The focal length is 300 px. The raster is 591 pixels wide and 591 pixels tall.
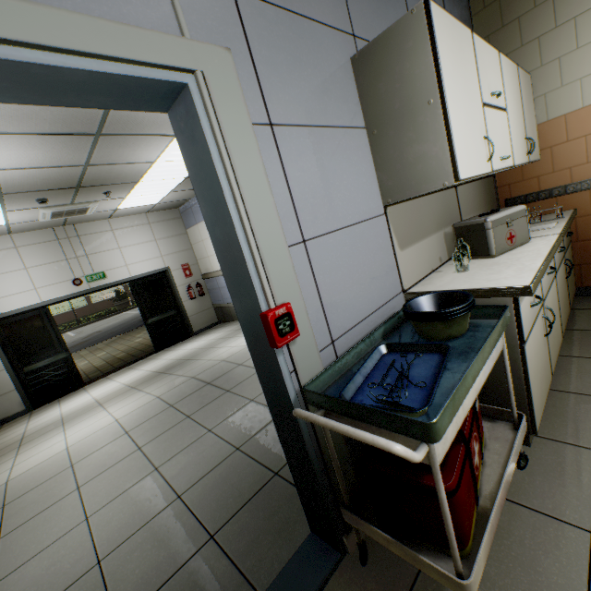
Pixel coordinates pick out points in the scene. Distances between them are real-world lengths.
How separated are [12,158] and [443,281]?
486 centimetres

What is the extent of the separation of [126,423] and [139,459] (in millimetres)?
950

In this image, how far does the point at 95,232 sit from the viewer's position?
7.71 meters

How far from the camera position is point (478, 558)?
0.97 meters

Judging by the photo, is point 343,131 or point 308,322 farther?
point 343,131

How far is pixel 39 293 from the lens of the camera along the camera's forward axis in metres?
6.92

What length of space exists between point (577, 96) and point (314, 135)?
308 cm

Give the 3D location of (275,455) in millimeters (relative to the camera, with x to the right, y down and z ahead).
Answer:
(-146, 1180, 2176)

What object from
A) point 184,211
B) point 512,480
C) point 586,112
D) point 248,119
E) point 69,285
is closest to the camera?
point 248,119

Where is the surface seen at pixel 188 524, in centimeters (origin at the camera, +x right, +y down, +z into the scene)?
(-66, 141, 182)

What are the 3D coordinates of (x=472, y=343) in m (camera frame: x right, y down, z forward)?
(0.77, 0.21, 1.28)

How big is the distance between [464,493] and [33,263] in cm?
899

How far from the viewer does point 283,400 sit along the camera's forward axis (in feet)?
4.15

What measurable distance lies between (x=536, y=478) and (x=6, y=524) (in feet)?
12.0

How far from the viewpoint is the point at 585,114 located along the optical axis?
2748 millimetres

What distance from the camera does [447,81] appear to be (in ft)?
4.58

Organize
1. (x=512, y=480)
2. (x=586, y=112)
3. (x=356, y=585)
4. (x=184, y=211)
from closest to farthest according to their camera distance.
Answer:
(x=356, y=585), (x=512, y=480), (x=586, y=112), (x=184, y=211)

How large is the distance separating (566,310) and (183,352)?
6.61 meters

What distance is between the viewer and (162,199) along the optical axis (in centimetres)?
759

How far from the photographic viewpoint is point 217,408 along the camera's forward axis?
10.2 ft

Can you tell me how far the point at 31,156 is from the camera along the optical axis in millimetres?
3605

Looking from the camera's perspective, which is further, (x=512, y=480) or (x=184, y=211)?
(x=184, y=211)

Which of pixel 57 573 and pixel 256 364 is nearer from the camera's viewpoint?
pixel 256 364
